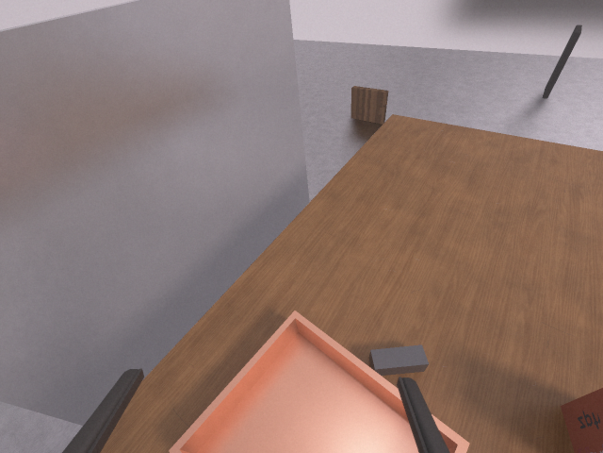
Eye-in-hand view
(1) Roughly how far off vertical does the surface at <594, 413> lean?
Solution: Around 0 deg.
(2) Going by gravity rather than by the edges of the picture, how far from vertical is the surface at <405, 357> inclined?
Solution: Around 90 deg.
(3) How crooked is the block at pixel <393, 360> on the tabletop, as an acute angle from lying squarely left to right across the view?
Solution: Around 4 deg.
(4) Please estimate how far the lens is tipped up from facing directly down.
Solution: Around 45 deg.
